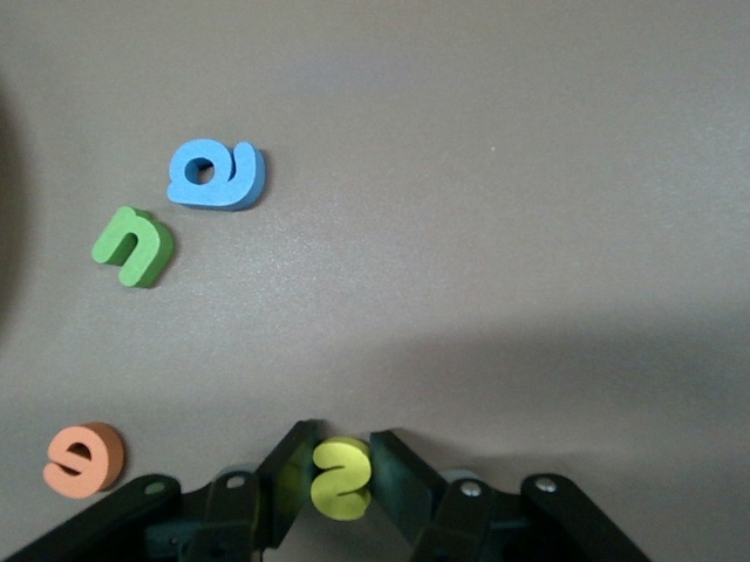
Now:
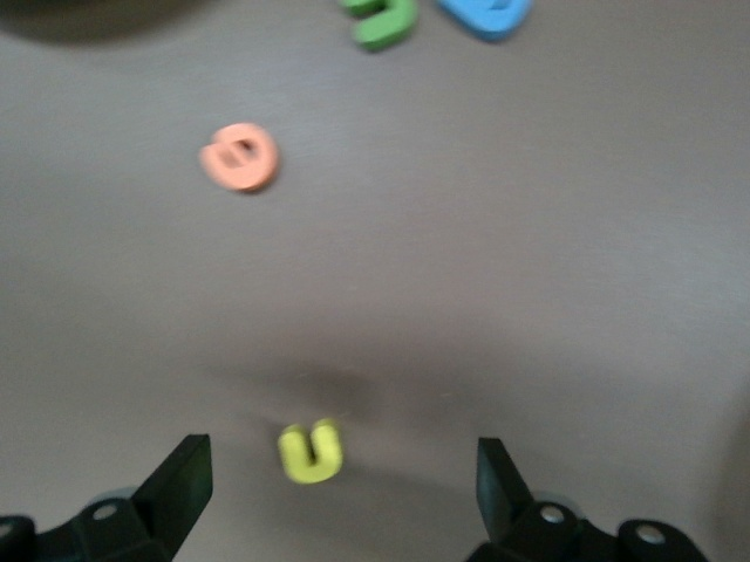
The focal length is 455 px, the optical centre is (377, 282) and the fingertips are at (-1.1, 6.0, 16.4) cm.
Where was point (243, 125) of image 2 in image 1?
[68, 430]
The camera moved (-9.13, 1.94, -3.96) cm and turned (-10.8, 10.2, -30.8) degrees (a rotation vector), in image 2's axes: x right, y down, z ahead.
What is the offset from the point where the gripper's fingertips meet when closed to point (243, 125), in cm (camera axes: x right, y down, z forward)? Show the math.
Match in image 1: (68, 430)
Lens distortion: small
Corrected for the turn = (68, 430) rotated by (10.8, -10.2, 30.8) degrees = (-78, 133)
Shift in x = -78 - 243 = -321 px
Pixels from centre = -78 - 377 = -455 px
Depth = (focal length × move right - pixels from centre × move ahead) / shift = (455 × (-9.13) - (-455) × (-3.96)) / (-321) = (-4154.15 - 1801.8) / (-321) = -5955.95 / (-321) = 18.6 cm
Right of the camera = (x - centre x) × depth / focal length = (243 - 377) × 18.6 / 455 = -5.5 cm
Down from the camera = (y - centre y) × depth / focal length = (125 - 282) × 18.6 / 455 = -6.4 cm
From the fingertips = (right, down, depth) - fingertips = (-5.5, -6.4, 18.6) - (-1.1, 6.0, 16.4) = (-4.4, -12.4, 2.2) cm
Between the fingers? no
